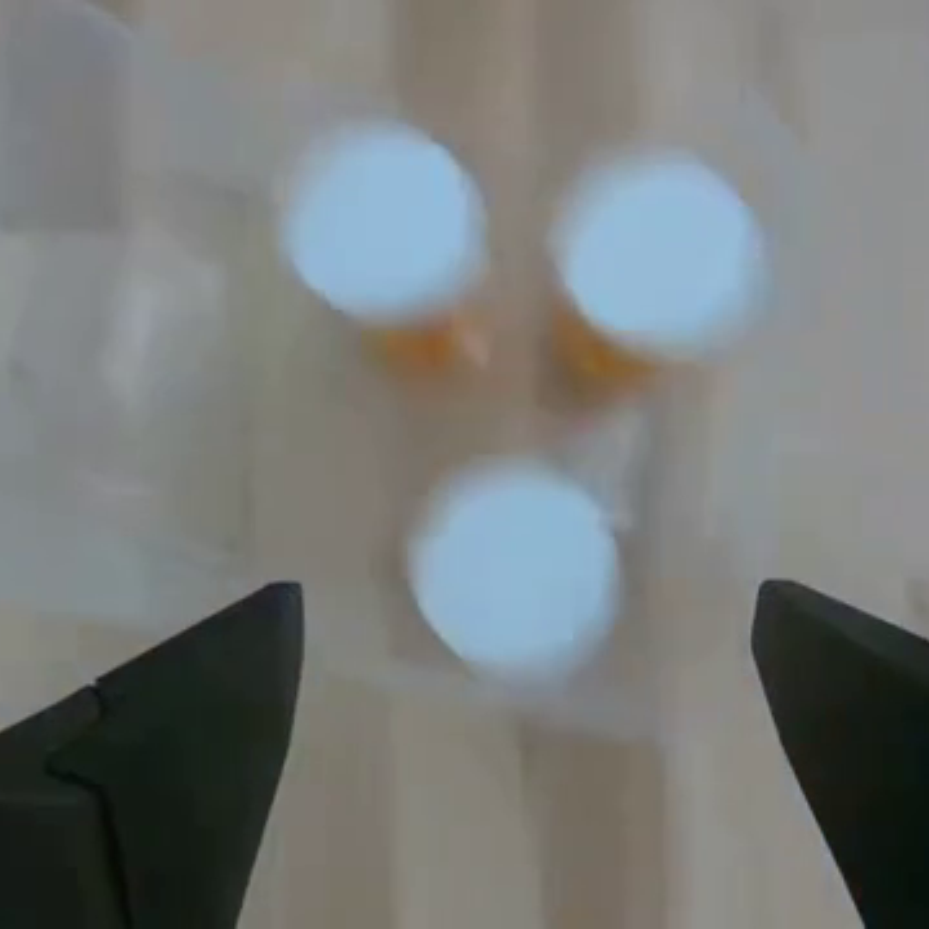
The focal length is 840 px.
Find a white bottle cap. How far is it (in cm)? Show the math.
Position in the image: (659, 241)
Opposite edges: (573, 299), (749, 211)
Apparent span = √((749 − 573)² + (299 − 211)²) = 197 px
Actual span ≈ 4.5 cm
Depth = focal length × actual span / apparent span = 840 × 4.5 / 197 = 19.2 cm
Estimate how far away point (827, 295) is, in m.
0.256
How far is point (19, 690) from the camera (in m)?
0.261
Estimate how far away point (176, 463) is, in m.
0.264
